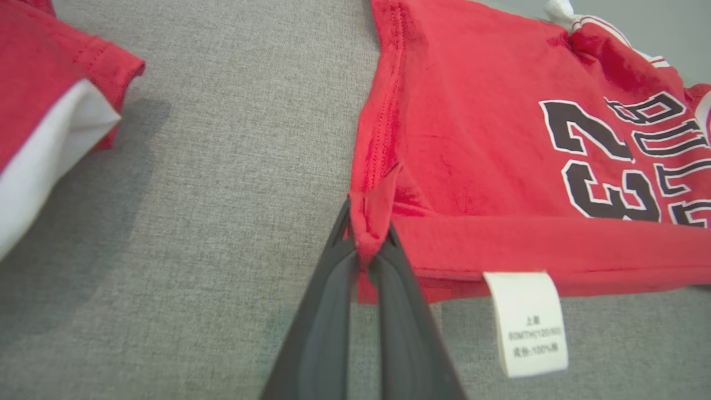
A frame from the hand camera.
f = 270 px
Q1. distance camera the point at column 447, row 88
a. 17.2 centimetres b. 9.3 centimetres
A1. a. 17.2 centimetres

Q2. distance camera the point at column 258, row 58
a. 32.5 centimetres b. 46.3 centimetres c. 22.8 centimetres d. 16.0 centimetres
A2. d. 16.0 centimetres

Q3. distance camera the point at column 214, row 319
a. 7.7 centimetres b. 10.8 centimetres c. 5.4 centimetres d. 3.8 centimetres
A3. b. 10.8 centimetres

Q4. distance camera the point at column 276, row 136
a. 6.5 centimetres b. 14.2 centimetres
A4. b. 14.2 centimetres

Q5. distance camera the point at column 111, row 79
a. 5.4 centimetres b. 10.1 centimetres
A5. b. 10.1 centimetres

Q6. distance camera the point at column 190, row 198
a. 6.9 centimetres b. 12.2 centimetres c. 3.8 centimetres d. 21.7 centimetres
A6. b. 12.2 centimetres

